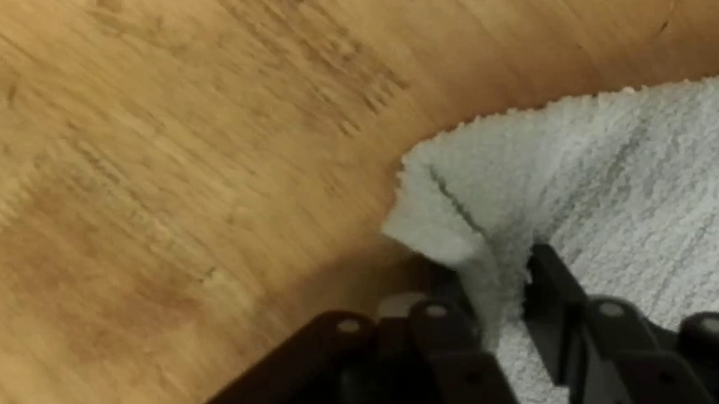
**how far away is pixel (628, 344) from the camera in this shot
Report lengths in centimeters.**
approximately 11.3 cm

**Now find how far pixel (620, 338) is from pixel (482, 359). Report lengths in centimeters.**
approximately 3.3 cm

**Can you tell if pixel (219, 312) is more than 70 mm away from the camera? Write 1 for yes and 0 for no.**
1

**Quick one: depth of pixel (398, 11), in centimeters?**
approximately 15.7 cm

